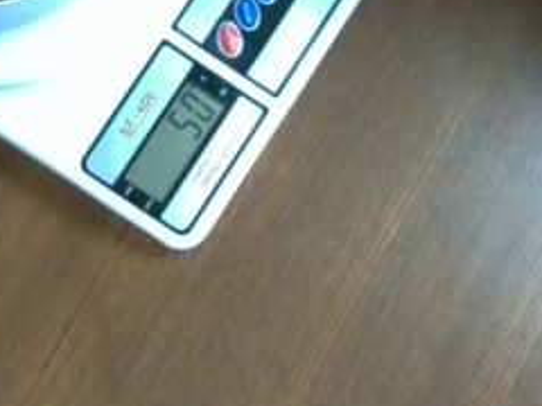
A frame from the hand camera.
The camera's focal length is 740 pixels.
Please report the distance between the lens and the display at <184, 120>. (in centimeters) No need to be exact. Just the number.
32

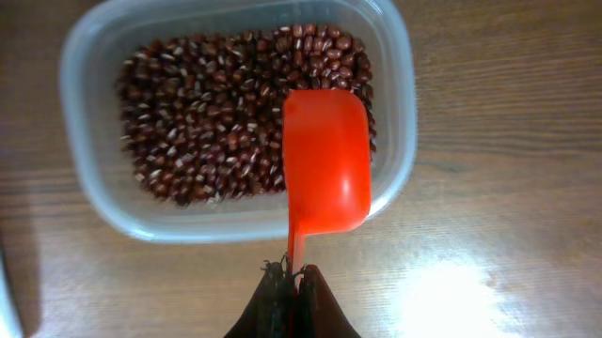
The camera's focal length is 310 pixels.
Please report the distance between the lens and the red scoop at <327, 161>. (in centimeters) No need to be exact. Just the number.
10

